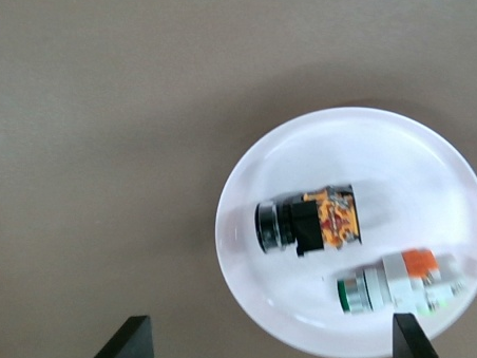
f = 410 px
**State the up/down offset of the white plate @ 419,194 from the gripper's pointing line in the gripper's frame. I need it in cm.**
Estimate: 3.2 cm up.

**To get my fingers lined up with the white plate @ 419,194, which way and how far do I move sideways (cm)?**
Maybe 9.3 cm right.

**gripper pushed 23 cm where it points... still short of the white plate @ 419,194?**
no

